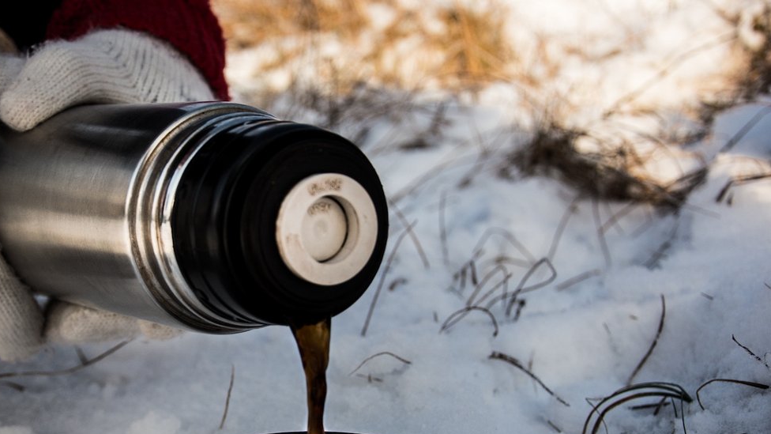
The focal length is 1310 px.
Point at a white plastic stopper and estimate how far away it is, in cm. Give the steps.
Pixel: (326, 228)
Endpoints: (318, 284), (334, 173)
Span in the image = sqrt((334 - 318)^2 + (284 - 173)^2) = 112 px
Actual span: about 2.9 cm
Distance = focal length * actual span / span in the image = 1310 * 2.9 / 112 = 33.9 cm
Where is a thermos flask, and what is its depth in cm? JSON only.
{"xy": [186, 212], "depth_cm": 35.4}
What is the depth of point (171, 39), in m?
0.530
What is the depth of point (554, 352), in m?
0.516
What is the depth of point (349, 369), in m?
0.524
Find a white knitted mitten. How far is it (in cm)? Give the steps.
Pixel: (99, 84)
Endpoints: (88, 340), (106, 30)
Span in the image = sqrt((106 - 88)^2 + (340 - 30)^2) = 311 px
Actual span: about 11.4 cm
Distance = focal length * actual span / span in the image = 1310 * 11.4 / 311 = 48.0 cm
